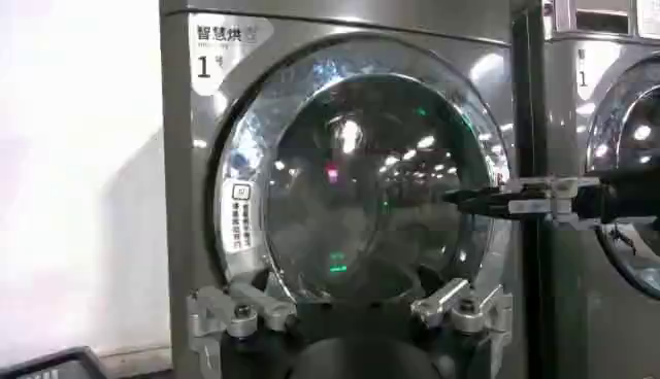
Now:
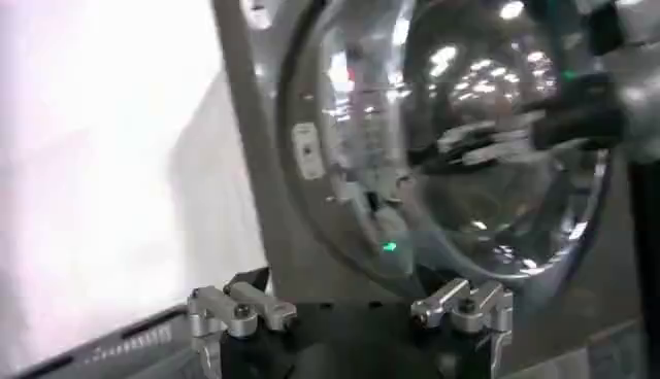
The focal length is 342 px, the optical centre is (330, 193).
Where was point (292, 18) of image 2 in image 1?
[236, 90]
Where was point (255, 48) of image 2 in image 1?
[196, 115]
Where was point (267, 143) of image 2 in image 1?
[192, 200]
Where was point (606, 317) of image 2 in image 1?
out of view
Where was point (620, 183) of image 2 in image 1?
[515, 279]
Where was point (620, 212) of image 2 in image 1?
[513, 305]
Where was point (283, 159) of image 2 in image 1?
[205, 217]
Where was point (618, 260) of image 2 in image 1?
[509, 350]
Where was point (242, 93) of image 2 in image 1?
[176, 149]
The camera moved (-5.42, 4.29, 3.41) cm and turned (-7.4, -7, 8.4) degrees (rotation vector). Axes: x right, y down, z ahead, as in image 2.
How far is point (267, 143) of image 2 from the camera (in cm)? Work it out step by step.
Same point in image 1: (192, 200)
Lens distortion: small
Without the rotation = (192, 200) rotated by (7.4, 7, -8.4) degrees = (237, 173)
Disparity in x = 237 - 267 = -30 px
Pixels from centre = 237 - 330 = -93 px
Depth = (focal length * move right - pixels from centre * move ahead) / disparity = (342 * (-5.42) - (-93) * 3.41) / (-30) = (-1853.64 - (-317.13)) / (-30) = -1536.51 / (-30) = 51.2 cm
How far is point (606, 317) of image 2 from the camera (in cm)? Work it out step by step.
Same point in image 1: out of view, so can't triangulate
Depth ≈ 62.2 cm
